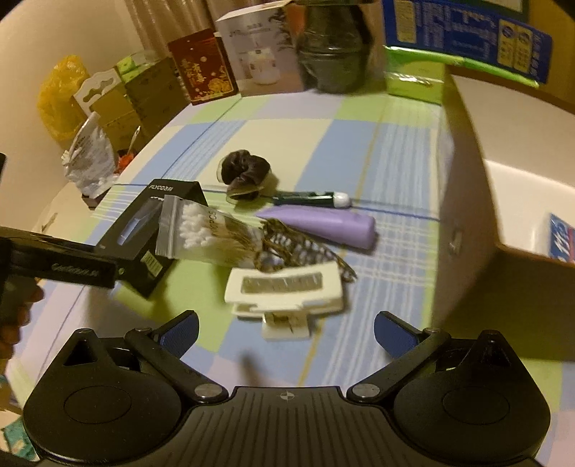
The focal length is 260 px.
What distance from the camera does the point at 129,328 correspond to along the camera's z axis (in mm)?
226

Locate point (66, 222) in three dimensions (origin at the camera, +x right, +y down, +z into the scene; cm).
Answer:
(-100.5, -11.9, 92.5)

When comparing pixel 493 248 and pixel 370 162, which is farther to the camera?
pixel 370 162

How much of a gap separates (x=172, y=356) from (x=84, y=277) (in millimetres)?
123

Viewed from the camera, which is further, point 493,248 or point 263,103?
point 263,103

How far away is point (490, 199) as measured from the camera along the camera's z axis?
3.50 inches

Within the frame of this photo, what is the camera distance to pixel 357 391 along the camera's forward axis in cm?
5.8

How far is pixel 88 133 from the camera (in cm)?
80.5

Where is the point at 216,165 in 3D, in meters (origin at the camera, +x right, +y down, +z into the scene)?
(-0.097, -0.117, 0.356)

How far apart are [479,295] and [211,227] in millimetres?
177

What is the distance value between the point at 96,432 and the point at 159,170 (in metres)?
0.423

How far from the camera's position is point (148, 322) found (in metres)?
0.226

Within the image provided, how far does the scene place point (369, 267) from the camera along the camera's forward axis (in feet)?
0.717

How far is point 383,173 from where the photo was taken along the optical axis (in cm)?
28.0

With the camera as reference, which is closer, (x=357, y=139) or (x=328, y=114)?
(x=357, y=139)

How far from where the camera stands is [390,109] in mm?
361

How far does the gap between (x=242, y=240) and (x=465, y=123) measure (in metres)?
0.184
